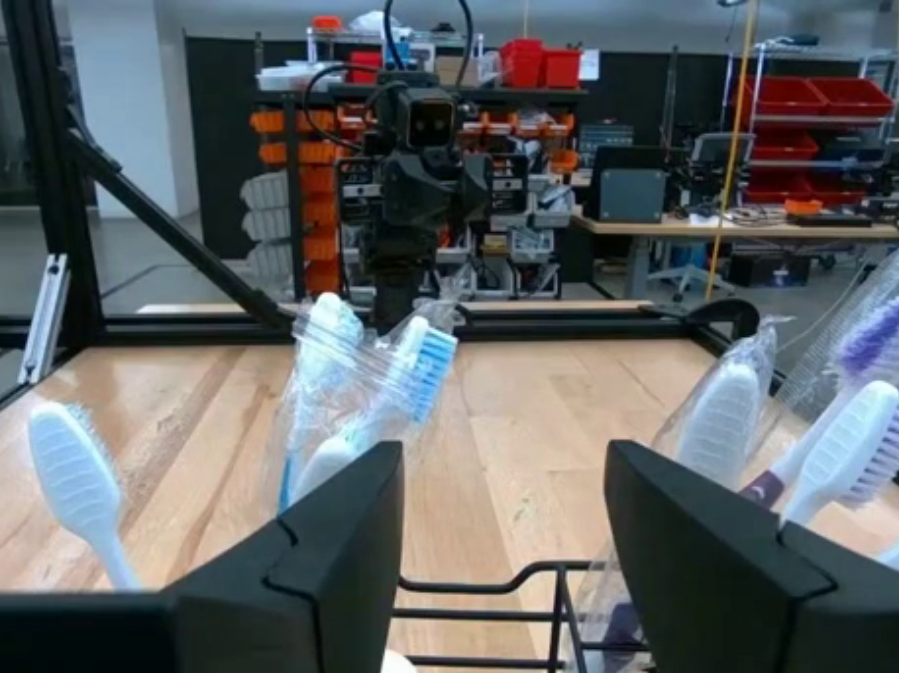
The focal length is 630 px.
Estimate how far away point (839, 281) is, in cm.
476.1
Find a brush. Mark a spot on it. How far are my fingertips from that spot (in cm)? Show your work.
Where the fingertips would meet: at (503, 463), depth ≈ 10.9 cm
Brush: at (878, 432), depth ≈ 14.2 cm
Ahead = object depth - fingertip depth = 14.2 - 10.9 = 3.3 cm
Right of the fingertips ≈ 8.9 cm
Down from the fingertips ≈ -0.1 cm
Straight-line distance = √(ahead² + right² + down²) = √(3.3² + 8.9² + (-0.1)²) = 9.5 cm
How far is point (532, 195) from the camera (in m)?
2.32
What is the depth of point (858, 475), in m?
0.15
